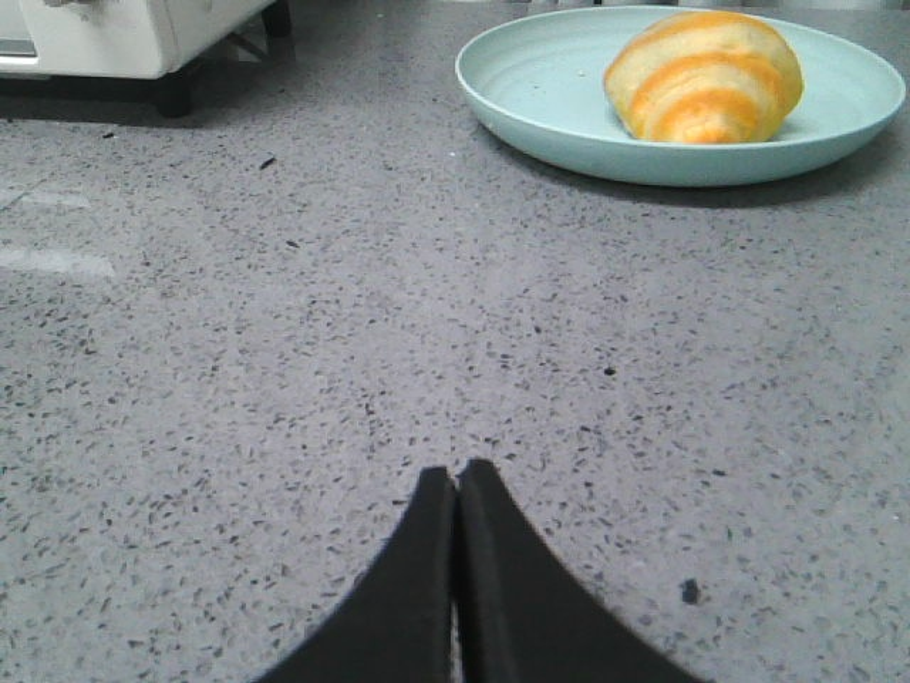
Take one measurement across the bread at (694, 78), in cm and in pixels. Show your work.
Real size: about 8.5 cm
Endpoints: (603, 78), (802, 78)
Apparent size = 802 - 603 = 199 px
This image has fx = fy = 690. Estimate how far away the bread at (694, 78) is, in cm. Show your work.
Depth = focal length * real size / apparent size = 690 * 8.5 / 199 = 29.5 cm
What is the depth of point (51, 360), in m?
0.209
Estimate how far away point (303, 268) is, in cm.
24.8
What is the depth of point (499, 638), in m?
0.067
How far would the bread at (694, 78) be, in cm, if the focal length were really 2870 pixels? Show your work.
Depth = focal length * real size / apparent size = 2870 * 8.5 / 199 = 122.6 cm
